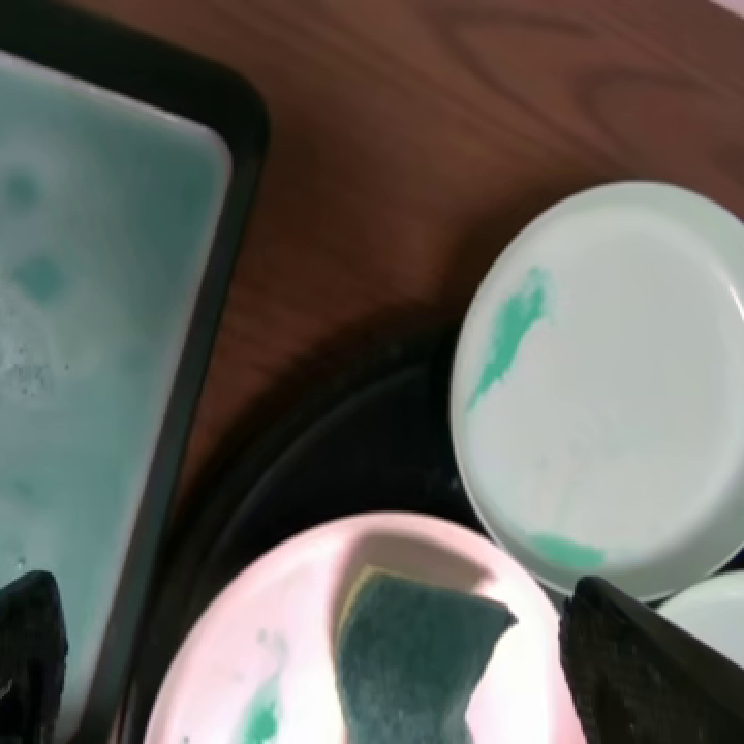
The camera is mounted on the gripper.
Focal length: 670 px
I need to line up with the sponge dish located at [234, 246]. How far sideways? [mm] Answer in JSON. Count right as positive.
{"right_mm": -33}
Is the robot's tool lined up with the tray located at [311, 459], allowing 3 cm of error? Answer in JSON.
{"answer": false}
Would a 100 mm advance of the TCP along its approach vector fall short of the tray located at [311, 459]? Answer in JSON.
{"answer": true}
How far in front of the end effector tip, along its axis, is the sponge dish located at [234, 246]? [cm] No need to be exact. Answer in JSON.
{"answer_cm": 20}
